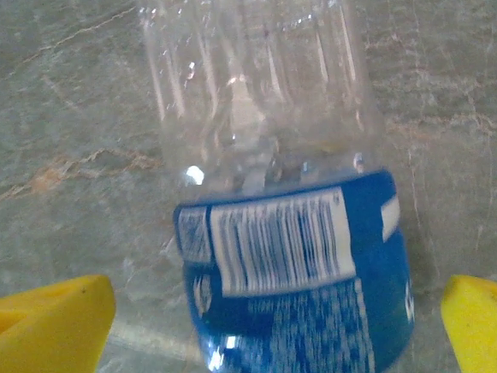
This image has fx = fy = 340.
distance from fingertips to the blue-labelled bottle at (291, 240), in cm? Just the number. 3.0
